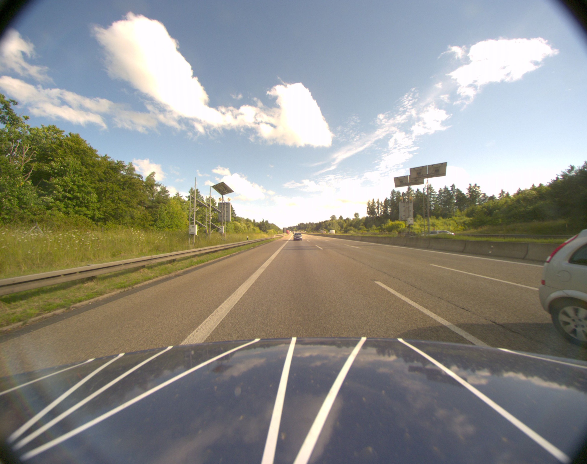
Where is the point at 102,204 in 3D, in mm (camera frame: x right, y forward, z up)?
(-37342, 40132, 5874)

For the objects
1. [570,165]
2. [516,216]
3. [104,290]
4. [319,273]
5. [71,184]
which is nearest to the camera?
[104,290]

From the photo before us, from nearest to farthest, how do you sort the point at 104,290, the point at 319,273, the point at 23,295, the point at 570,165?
the point at 23,295
the point at 104,290
the point at 319,273
the point at 570,165

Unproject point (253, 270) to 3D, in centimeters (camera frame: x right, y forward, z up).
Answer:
(-185, 923, -163)

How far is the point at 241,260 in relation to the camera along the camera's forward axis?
1286cm

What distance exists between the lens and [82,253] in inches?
362

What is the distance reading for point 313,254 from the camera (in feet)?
51.0

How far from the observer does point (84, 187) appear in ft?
117

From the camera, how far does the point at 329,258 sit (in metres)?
12.7

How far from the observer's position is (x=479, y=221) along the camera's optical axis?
50.2m

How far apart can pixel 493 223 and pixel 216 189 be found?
54203mm

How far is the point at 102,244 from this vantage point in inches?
425

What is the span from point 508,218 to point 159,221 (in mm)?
80251

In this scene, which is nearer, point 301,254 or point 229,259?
point 229,259

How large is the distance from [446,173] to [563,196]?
19.7m

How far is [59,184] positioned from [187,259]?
3848 cm

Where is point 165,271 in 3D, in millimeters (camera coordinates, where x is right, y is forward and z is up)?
(-5332, 8535, -1559)

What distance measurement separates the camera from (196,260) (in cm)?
1173

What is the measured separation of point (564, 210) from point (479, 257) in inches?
1381

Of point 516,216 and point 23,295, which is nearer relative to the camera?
point 23,295

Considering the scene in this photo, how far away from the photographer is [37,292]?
4.34 metres

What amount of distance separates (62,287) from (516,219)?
60.2 metres

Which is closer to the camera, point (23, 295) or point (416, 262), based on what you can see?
point (23, 295)
